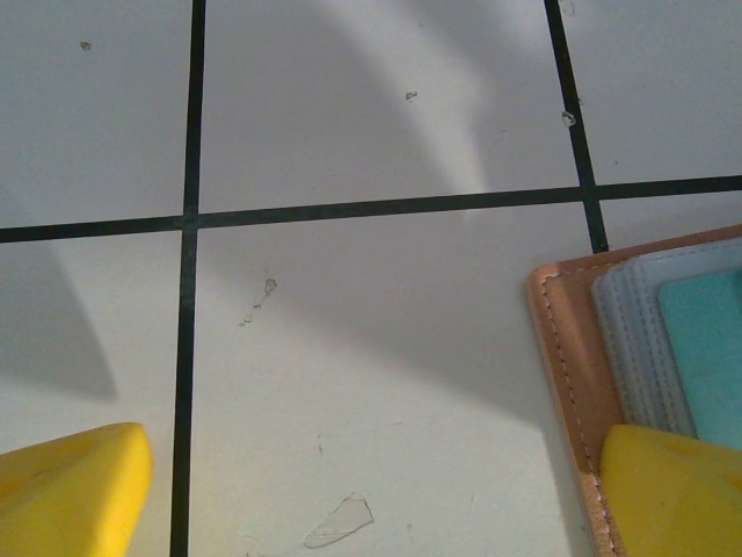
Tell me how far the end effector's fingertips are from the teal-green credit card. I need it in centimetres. 7.4 cm
